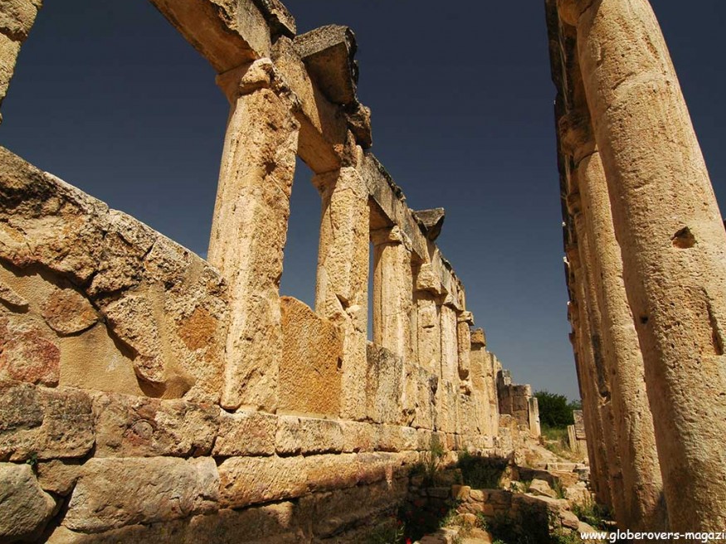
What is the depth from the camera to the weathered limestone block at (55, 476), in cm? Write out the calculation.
Edge pixels: (35, 472), (80, 472)
Physical size across the line of sight ≈ 22.3 cm
Apparent size = 80 - 35 = 45 px
Focal length ≈ 490 px
Depth = focal length · physical size / apparent size = 490 · 22.3 / 45 = 242.8 cm
